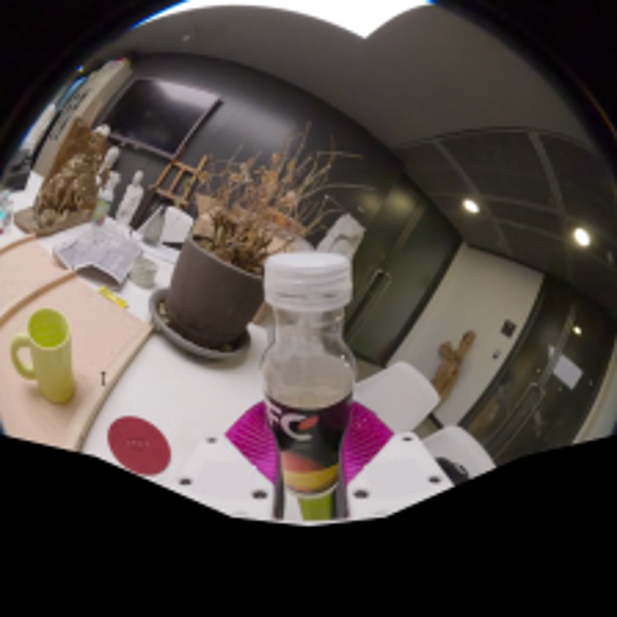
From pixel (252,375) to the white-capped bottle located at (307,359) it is 1.5 ft.
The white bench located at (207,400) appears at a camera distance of 1.2 ft.
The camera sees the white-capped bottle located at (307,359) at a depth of 0.3 ft.
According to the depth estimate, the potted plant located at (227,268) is 1.4 ft from the camera.
